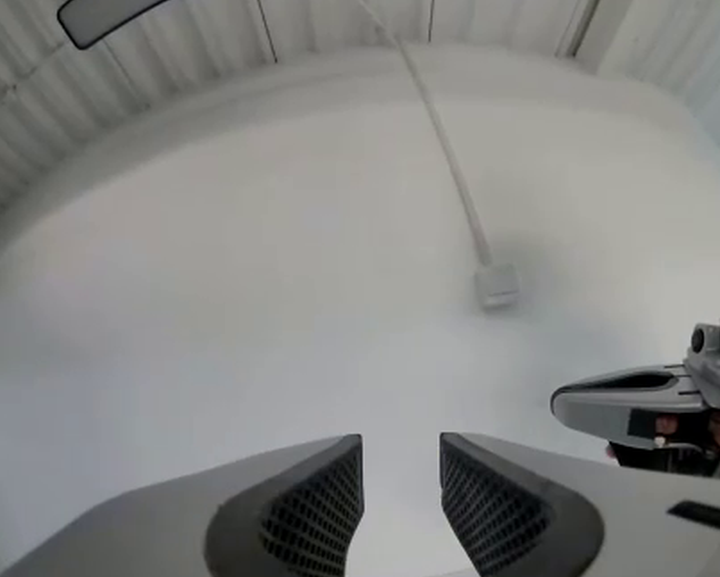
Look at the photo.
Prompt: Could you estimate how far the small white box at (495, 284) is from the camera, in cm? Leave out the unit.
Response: 49.5

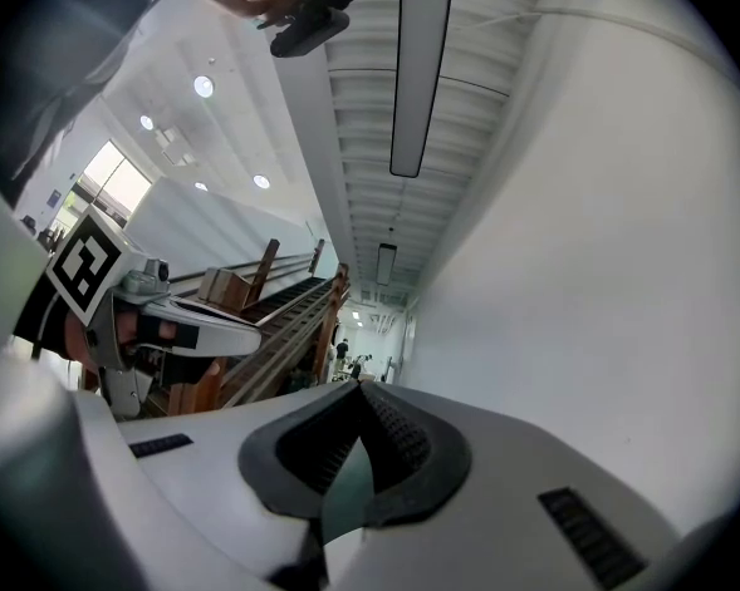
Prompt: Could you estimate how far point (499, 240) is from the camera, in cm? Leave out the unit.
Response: 86.2

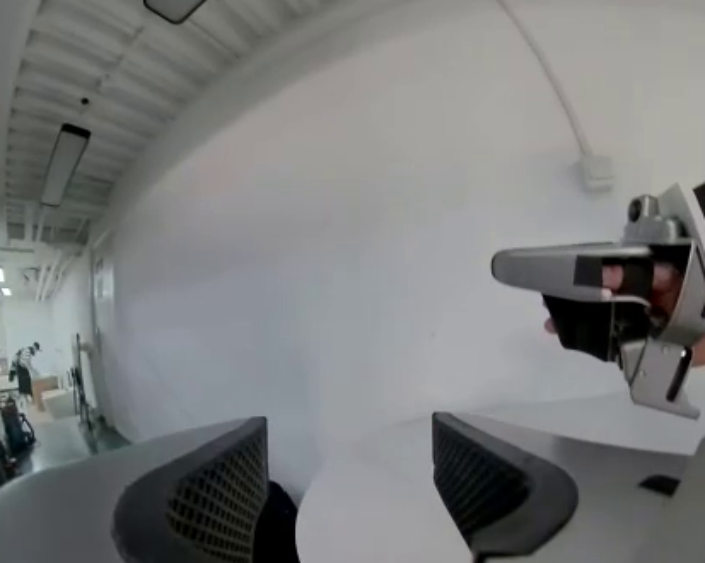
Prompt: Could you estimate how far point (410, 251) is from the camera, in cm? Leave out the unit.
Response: 71.7

